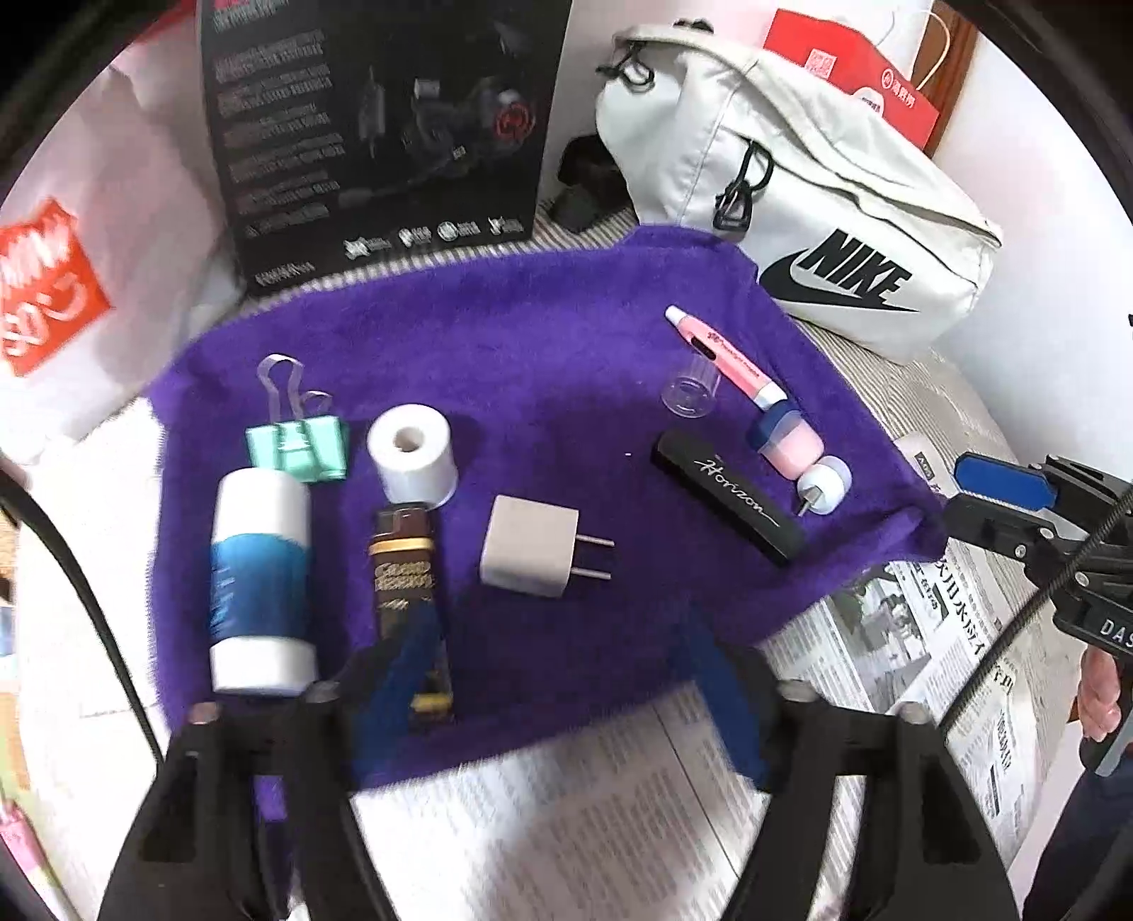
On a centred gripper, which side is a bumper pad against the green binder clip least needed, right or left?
Right
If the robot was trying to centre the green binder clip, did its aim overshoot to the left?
No
